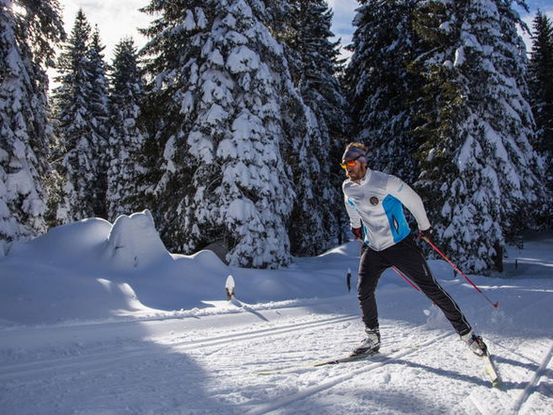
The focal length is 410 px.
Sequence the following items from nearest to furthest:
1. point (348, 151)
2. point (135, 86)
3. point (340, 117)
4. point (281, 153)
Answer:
point (348, 151)
point (281, 153)
point (340, 117)
point (135, 86)

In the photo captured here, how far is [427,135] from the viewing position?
16.5 m

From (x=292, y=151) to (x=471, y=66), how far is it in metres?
7.61

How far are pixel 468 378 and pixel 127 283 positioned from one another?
6.30 meters

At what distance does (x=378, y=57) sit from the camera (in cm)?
2072

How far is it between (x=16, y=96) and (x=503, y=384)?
518 inches

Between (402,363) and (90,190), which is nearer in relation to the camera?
(402,363)

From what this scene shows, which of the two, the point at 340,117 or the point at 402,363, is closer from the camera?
the point at 402,363

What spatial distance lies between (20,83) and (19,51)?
3.35 ft

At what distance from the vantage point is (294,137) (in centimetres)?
1639

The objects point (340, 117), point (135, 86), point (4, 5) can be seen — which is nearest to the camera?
point (4, 5)

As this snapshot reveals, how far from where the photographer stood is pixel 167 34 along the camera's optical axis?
13.3 meters

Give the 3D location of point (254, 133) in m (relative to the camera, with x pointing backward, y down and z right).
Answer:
(-12.36, -2.27, -0.68)

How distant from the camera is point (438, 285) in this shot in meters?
4.04

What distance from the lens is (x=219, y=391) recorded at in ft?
10.2

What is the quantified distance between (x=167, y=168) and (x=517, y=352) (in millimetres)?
11161

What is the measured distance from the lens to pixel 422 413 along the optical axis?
267 centimetres

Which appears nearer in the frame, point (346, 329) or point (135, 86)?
point (346, 329)

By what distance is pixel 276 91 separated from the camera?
13.4 metres

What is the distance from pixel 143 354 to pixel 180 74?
1070 cm

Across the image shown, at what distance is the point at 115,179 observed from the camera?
27.0 metres

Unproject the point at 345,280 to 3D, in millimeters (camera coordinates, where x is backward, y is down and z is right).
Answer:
(-11062, 2002, 1885)

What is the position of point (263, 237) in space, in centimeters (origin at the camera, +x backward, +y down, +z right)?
(-1228, 91, -39)
